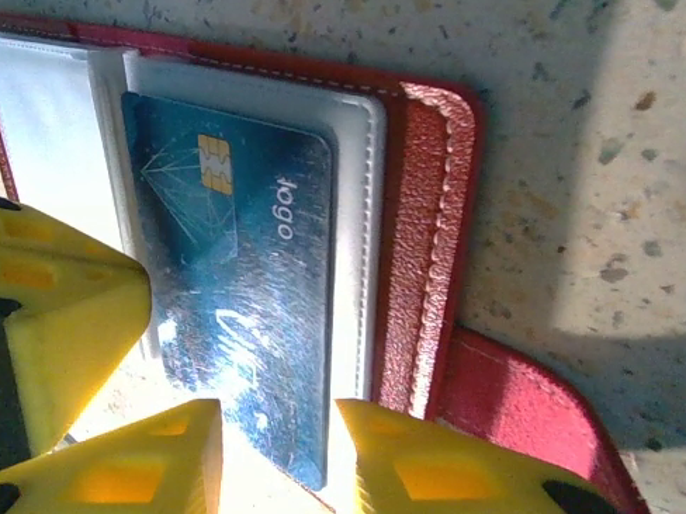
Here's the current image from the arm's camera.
Operator: How far is the dark blue credit card near (232, 188) from my fingertips? Answer in cm. Leave out the unit.
Robot: 4.3
